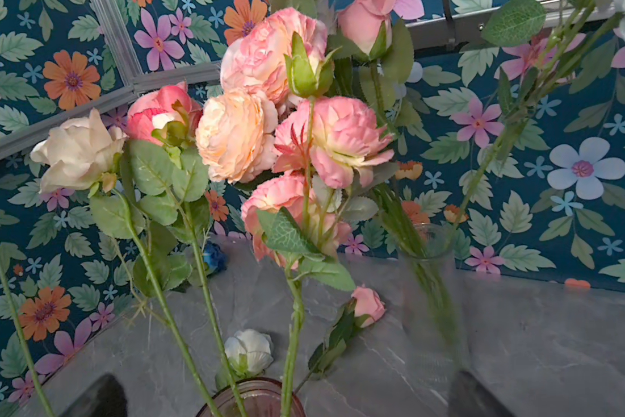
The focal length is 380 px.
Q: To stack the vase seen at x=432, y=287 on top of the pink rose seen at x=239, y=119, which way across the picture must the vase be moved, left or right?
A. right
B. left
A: B. left
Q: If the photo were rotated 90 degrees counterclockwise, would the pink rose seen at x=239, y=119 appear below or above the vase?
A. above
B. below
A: B. below
